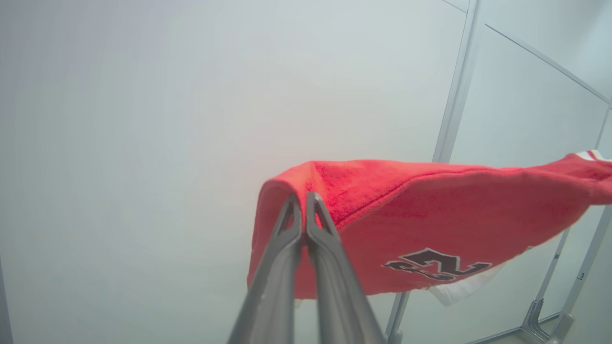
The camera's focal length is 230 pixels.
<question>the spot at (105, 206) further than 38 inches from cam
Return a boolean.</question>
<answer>False</answer>
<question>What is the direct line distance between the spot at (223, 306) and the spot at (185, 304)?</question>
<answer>Around 3.1 inches.</answer>
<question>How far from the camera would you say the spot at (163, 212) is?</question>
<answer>Around 17.1 inches.</answer>
